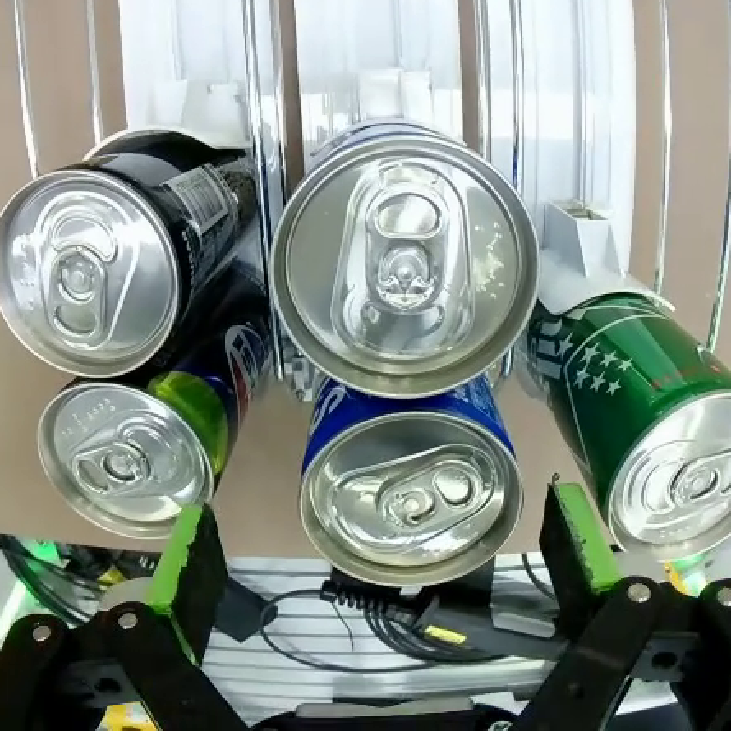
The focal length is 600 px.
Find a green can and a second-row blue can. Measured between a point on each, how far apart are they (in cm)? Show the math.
Green can: at (671, 439), depth ≈ 12.2 cm
Second-row blue can: at (411, 491), depth ≈ 13.0 cm
Gap across the image ≈ 6.2 cm
Depth gap = 13.0 − 12.2 = 0.8 cm
Distance = √(gap across the image² + depth gap²) = √(6.2² + 0.8²) = 6.3 cm
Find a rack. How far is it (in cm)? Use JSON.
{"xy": [495, 105], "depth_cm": 22.0}
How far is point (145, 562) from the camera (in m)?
0.510
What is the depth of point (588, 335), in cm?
16.7
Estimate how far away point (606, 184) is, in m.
0.228
